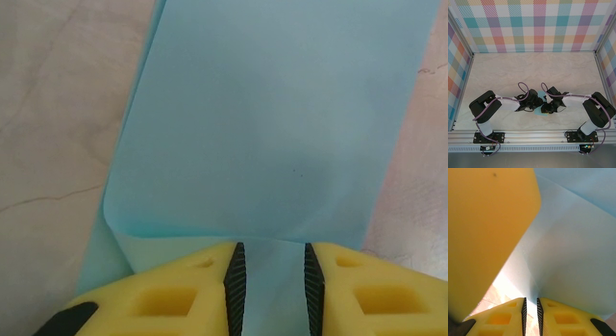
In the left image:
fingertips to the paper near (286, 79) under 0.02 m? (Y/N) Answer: N
